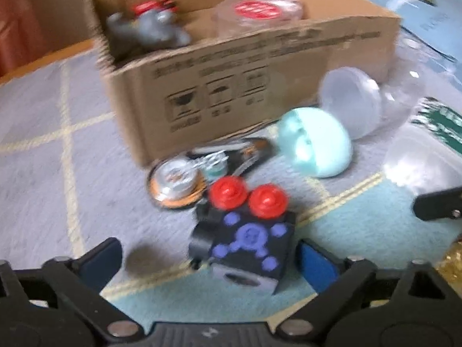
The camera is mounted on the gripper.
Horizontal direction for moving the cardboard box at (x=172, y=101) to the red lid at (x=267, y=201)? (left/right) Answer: right
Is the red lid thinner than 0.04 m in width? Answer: Yes
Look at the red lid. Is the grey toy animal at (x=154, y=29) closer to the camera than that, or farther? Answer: farther
